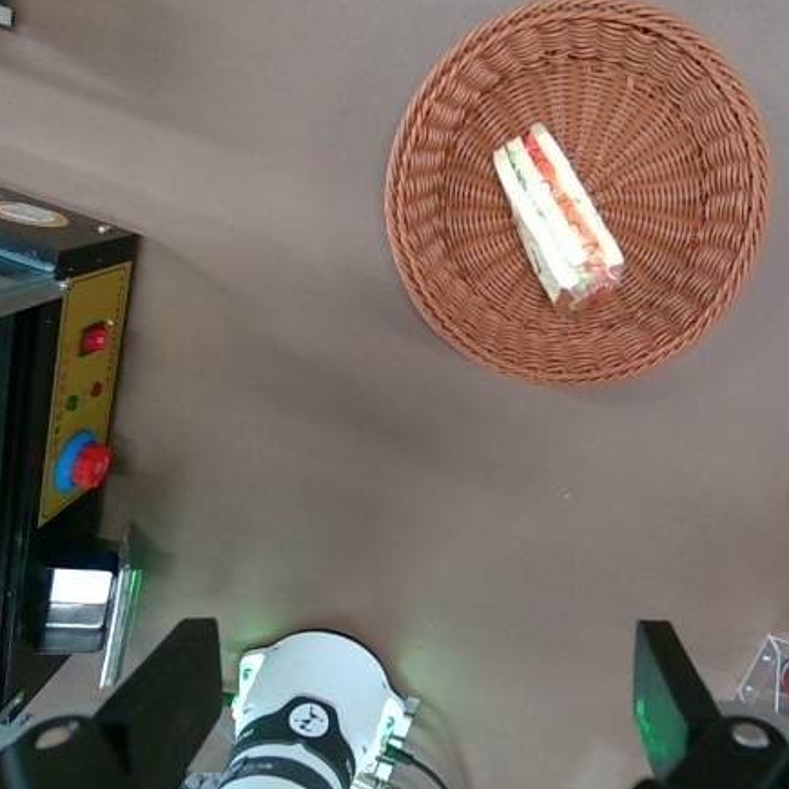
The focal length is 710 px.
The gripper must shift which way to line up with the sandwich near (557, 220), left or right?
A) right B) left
A)
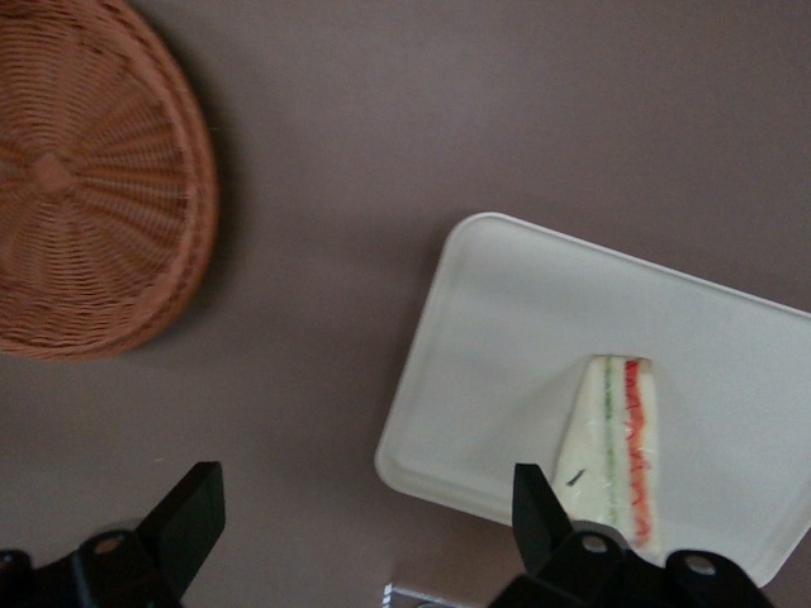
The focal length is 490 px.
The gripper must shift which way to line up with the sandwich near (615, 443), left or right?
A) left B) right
B)
